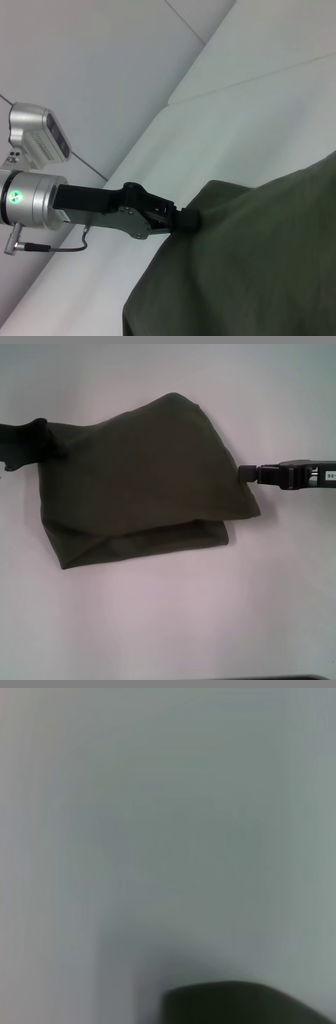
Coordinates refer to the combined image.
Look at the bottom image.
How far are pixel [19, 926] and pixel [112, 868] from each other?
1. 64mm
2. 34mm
2

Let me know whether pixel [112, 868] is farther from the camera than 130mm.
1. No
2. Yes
2

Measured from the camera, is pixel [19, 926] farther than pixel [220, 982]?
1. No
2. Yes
1

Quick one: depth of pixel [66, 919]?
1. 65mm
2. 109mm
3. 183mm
3

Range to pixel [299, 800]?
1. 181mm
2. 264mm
2

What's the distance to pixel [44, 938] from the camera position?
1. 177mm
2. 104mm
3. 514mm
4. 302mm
1

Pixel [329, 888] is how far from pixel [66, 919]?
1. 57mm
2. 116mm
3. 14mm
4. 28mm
2

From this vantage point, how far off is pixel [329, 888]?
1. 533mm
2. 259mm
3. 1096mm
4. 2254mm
2

